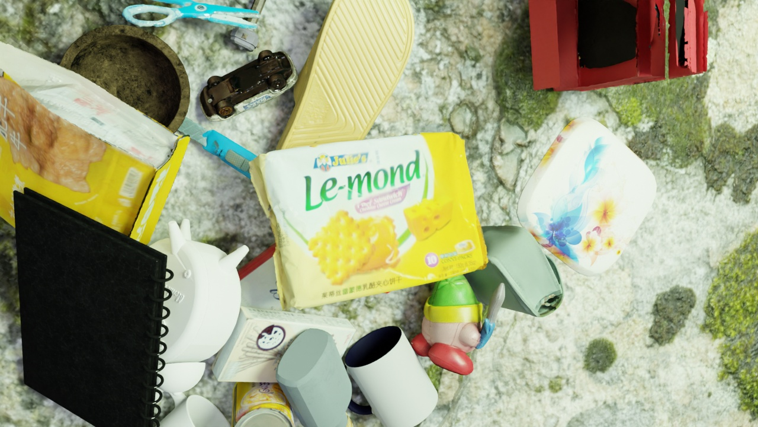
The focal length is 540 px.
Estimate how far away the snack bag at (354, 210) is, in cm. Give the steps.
Opposite edges: (272, 231), (473, 189)
Real size ≈ 21.8 cm
Size in pixels = √((473 − 272)² + (231 − 189)²) = 205 px
Depth = focal length × real size / size in pixels = 540 × 21.8 / 205 = 57.4 cm
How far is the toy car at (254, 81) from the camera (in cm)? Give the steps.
Opposite edges: (201, 108), (292, 62)
Real size ≈ 11.2 cm
Size in pixels = √((292 − 201)² + (108 − 62)²) = 102 px
Depth = focal length × real size / size in pixels = 540 × 11.2 / 102 = 59.3 cm
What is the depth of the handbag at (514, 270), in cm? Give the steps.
Opposite edges: (464, 275), (559, 275)
Real size ≈ 11.5 cm
Size in pixels = 559 − 464 = 95 px
Depth = focal length × real size / size in pixels = 540 × 11.5 / 95 = 65.4 cm
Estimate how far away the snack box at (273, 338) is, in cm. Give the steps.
Opposite edges: (212, 372), (355, 328)
Real size ≈ 16.7 cm
Size in pixels = √((355 − 212)² + (372 − 328)²) = 150 px
Depth = focal length × real size / size in pixels = 540 × 16.7 / 150 = 60.1 cm
